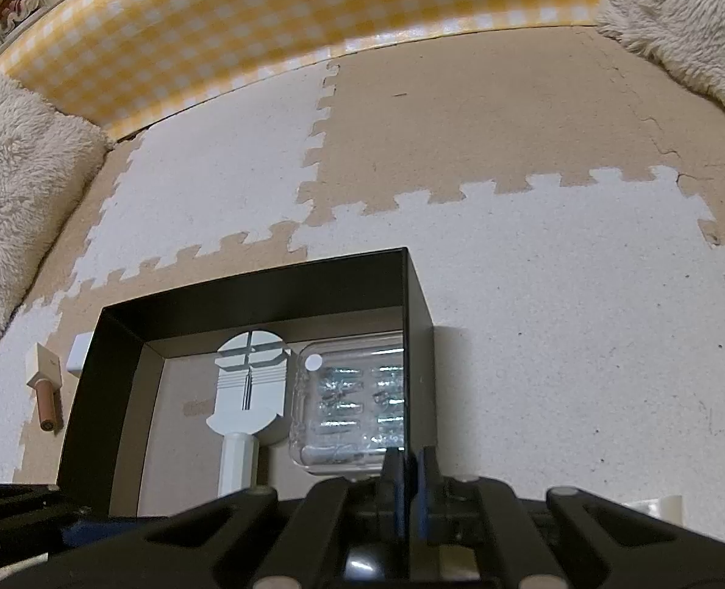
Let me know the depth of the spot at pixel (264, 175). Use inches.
15.9 inches.
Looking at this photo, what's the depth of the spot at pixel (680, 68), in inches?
12.2 inches.
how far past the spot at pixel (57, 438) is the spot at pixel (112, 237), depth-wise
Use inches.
5.2 inches.
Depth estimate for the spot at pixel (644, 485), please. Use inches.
6.8 inches.
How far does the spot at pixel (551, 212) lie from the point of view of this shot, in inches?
11.1 inches.
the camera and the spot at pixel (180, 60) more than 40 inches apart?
Nope.
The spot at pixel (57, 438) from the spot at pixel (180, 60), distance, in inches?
18.4 inches.
